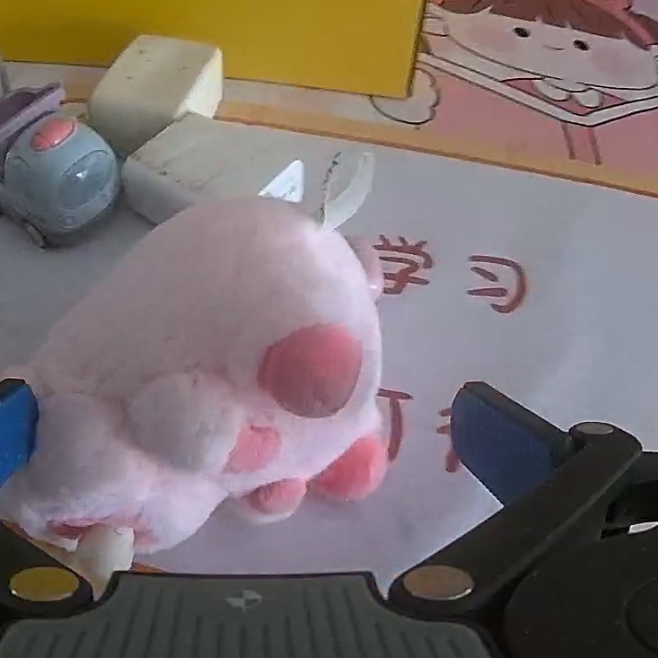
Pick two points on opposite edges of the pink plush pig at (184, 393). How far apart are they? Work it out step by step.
Actual span ≈ 6.7 cm
Opposite edges: (141, 239), (217, 510)
Apparent span = √((217 − 141)² + (510 − 239)²) = 281 px
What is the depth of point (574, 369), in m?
0.203
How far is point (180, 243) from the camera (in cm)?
15.3
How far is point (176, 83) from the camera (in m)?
0.263
